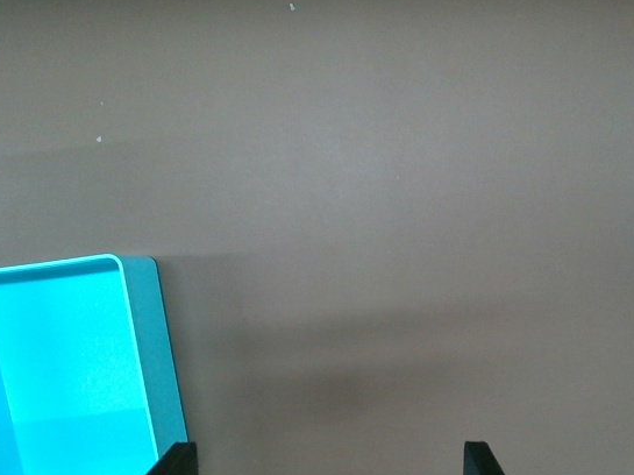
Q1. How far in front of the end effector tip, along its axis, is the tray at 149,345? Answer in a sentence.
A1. Moving straight along its axis, the tool tip reaches the level of the tray at 149,345 after 13.2 in.

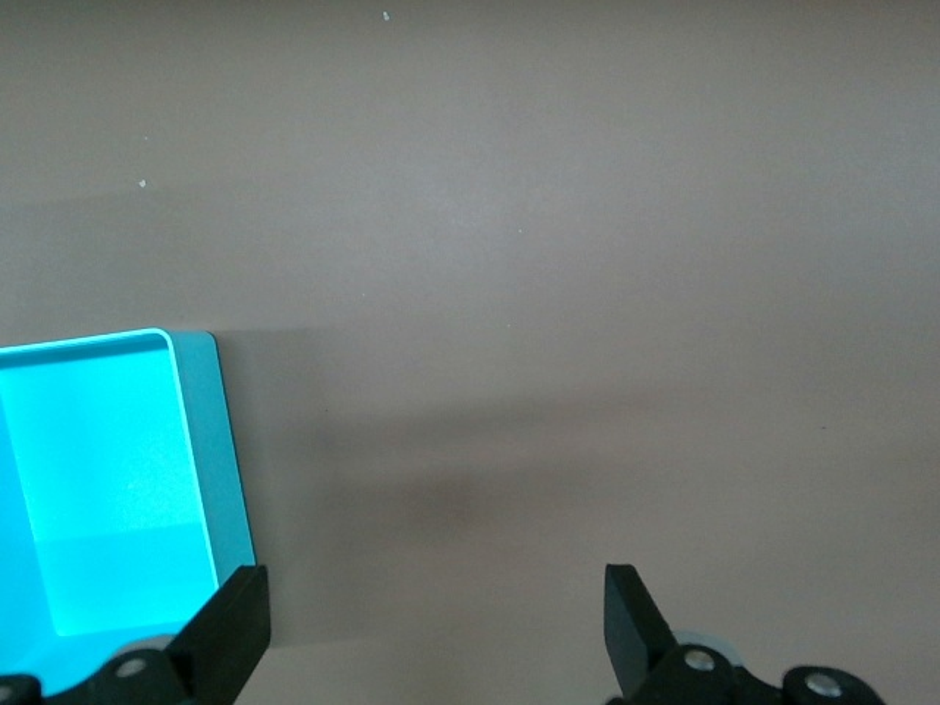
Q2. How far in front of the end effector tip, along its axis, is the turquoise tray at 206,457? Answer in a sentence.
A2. Moving straight along its axis, the tool tip reaches the level of the turquoise tray at 206,457 after 13.0 in.

